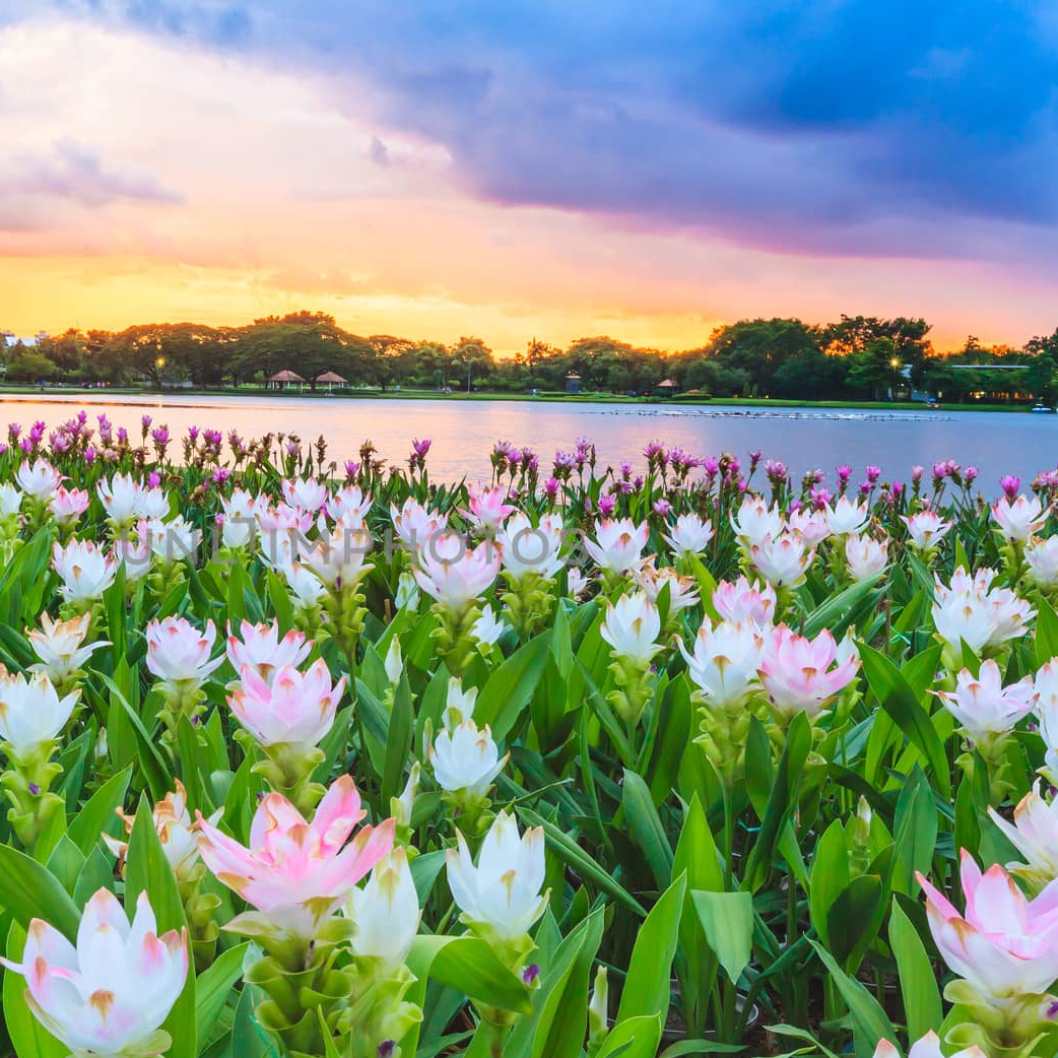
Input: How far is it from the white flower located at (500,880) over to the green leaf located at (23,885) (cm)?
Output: 25.3
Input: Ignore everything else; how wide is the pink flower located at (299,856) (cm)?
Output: 8.0
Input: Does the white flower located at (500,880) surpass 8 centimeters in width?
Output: no
